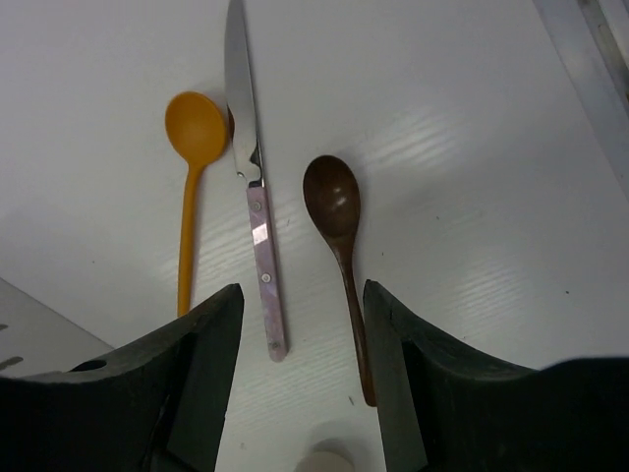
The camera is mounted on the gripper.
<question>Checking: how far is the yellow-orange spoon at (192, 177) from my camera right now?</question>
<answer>0.246 m.</answer>
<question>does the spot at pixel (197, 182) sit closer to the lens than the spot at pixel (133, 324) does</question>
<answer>Yep.</answer>
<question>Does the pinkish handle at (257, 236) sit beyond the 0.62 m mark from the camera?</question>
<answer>Nope.</answer>
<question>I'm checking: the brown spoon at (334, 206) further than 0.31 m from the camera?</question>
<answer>Nope.</answer>
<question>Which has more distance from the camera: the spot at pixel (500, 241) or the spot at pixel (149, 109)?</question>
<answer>The spot at pixel (149, 109).</answer>
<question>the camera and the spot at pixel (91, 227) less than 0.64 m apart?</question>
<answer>Yep.</answer>
